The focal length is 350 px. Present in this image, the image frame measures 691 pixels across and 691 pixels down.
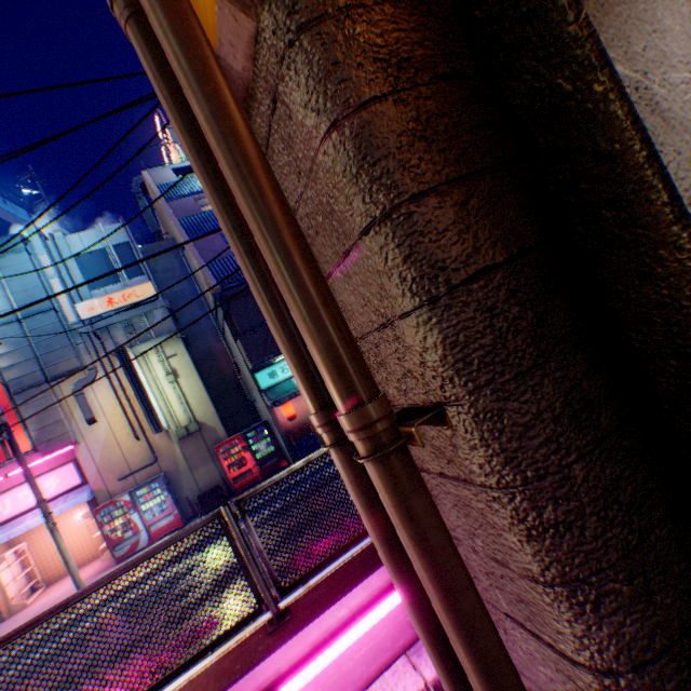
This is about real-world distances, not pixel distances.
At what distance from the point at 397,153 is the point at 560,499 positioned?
147 cm

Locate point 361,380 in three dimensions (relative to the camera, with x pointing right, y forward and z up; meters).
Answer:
(0.07, 1.44, -0.15)

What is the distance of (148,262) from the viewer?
17.3 metres

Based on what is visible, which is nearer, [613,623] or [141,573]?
[613,623]

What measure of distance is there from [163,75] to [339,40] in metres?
1.22

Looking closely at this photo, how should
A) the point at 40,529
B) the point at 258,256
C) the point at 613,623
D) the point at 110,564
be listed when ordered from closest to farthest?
the point at 613,623, the point at 258,256, the point at 110,564, the point at 40,529

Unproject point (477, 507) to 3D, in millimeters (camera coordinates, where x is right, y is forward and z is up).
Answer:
(600, 1567, -737)

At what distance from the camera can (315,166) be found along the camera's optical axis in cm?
156

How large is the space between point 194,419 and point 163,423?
1.58 metres

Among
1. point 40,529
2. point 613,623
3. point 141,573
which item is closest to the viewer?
point 613,623

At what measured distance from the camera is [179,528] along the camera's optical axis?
12.9 m

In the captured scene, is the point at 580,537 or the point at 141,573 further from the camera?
the point at 141,573

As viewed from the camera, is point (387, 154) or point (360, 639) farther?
point (360, 639)

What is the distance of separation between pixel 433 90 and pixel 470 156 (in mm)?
309

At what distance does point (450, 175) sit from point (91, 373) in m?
16.0

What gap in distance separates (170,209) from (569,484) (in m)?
18.8

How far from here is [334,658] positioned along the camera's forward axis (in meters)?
3.33

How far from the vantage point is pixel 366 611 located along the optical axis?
3506 mm

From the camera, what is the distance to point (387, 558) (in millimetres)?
1927

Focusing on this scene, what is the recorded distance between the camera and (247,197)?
4.77 feet

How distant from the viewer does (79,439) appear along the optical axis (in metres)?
13.1

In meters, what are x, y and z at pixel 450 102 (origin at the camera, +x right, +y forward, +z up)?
(0.44, 1.43, 1.01)

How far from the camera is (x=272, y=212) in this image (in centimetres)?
145
